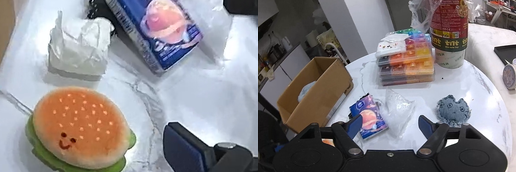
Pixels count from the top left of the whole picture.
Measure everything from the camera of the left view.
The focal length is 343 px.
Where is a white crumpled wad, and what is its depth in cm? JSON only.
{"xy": [80, 40], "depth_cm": 23.2}
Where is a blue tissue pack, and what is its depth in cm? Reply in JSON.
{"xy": [154, 20], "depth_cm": 25.3}
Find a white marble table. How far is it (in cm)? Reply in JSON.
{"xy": [243, 102], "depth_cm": 25.8}
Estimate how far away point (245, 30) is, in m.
0.312
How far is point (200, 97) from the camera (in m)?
0.255
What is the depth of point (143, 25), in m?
0.250
